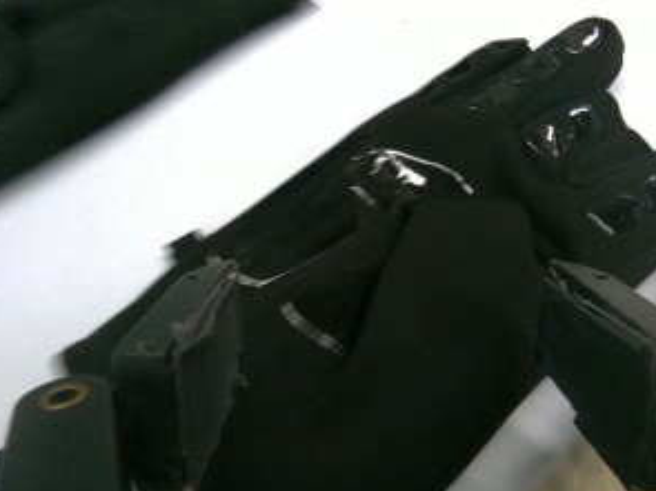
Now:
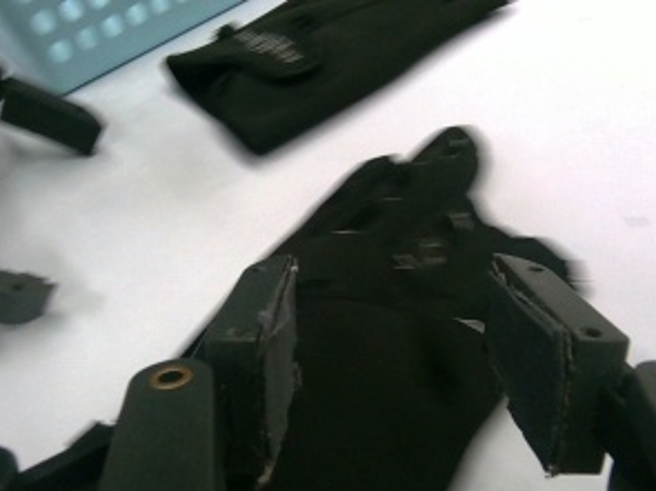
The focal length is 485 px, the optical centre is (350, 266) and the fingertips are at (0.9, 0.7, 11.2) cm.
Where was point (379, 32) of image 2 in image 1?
[126, 37]
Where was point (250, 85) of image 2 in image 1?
out of view
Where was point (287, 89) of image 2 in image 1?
out of view
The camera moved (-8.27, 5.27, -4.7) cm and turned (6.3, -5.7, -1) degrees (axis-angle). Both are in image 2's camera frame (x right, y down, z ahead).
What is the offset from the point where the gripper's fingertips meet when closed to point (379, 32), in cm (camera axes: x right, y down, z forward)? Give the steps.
In image 1: (126, 37)
Lens distortion: small
With the camera's turn undone = (126, 37) rotated by (-6.3, 5.7, 1) degrees = (194, 103)
Parallax in x = 194 - 379 = -185 px
Pixels from centre = 194 - 350 = -156 px
Depth = (focal length * move right - pixels from centre * move ahead) / parallax = (485 * (-8.27) - (-156) * (-4.7)) / (-185) = (-4010.95 - 733.2) / (-185) = -4744.15 / (-185) = 25.6 cm
Right of the camera = (x - centre x) * depth / focal length = (379 - 350) * 25.6 / 485 = 1.5 cm
Down from the camera = (y - centre y) * depth / focal length = (32 - 266) * 25.6 / 485 = -12.4 cm
From the fingertips = (right, down, depth) - fingertips = (1.5, -12.4, 25.6) - (0.9, 0.7, 11.2) = (0.6, -13.1, 14.4) cm
Between the fingers? no
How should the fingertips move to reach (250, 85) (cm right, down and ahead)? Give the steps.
In image 1: out of view, so can't triangulate
Depth: about 23.0 cm
Right of the camera = (x - centre x) * depth / focal length = (250 - 350) * 23.0 / 485 = -4.7 cm
Down from the camera = (y - centre y) * depth / focal length = (85 - 266) * 23.0 / 485 = -8.6 cm
From the fingertips = (right, down, depth) - fingertips = (-4.7, -8.6, 23.0) - (0.9, 0.7, 11.2) = (-5.6, -9.3, 11.8) cm
Between the fingers? no
